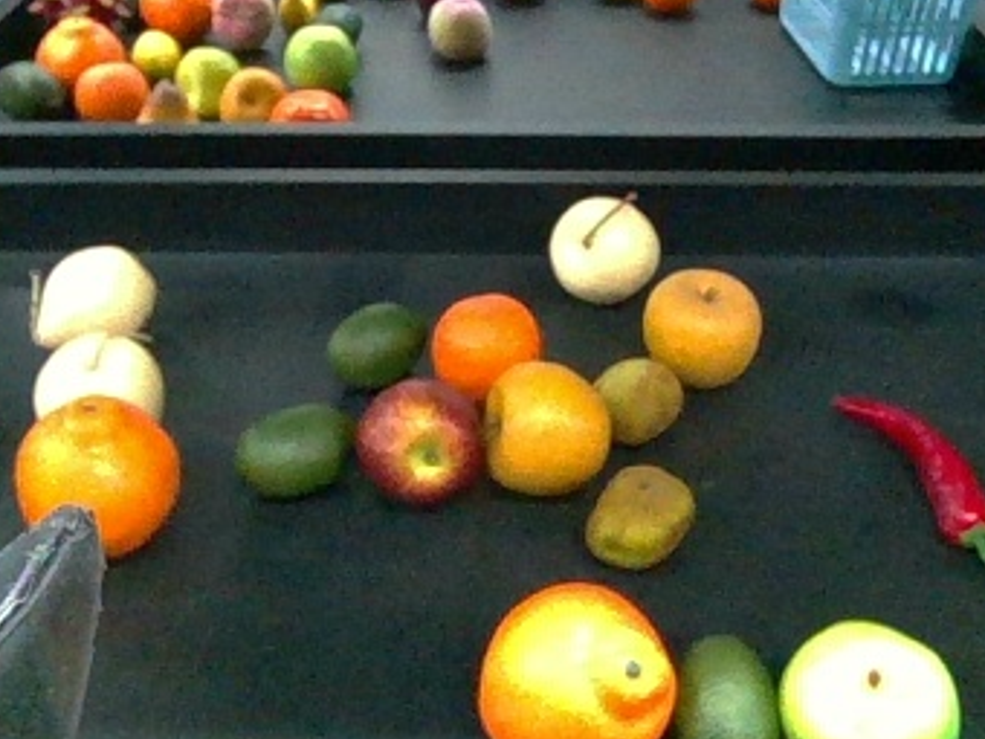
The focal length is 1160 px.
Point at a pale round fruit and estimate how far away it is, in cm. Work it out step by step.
Pixel: (604, 244)
Edges: (566, 287), (639, 213)
Apparent size = sqrt((639 - 566)**2 + (287 - 213)**2) = 104 px
Physical size ~ 8.4 cm
Depth = focal length * physical size / apparent size = 1160 * 8.4 / 104 = 93.7 cm
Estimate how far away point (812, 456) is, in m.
0.770
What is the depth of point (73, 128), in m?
1.080
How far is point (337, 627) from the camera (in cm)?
64.8
